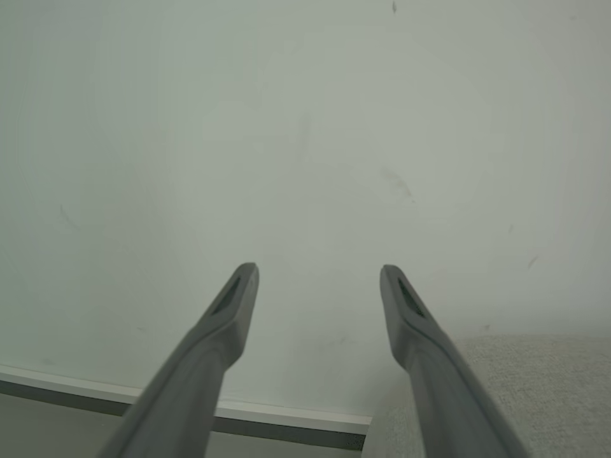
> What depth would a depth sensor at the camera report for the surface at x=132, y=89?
34.6 cm
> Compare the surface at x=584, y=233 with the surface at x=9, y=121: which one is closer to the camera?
The surface at x=584, y=233
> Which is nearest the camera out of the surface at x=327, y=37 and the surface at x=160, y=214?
The surface at x=327, y=37
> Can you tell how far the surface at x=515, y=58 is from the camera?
27.2 cm
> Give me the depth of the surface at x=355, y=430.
44.0 cm
